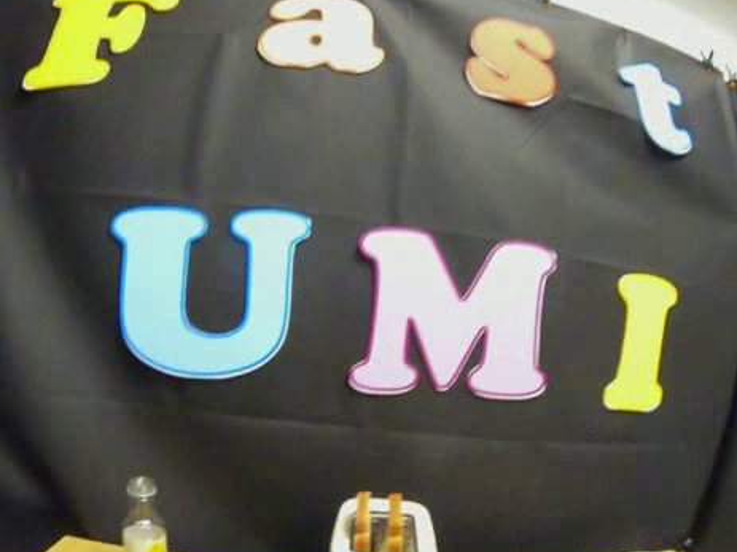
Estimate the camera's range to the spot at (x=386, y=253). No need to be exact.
83 cm

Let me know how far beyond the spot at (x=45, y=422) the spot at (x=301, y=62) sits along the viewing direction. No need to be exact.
19 cm

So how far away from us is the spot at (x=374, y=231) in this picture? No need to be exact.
84 cm

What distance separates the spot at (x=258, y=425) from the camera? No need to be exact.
76 cm

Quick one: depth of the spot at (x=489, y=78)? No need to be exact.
90 cm

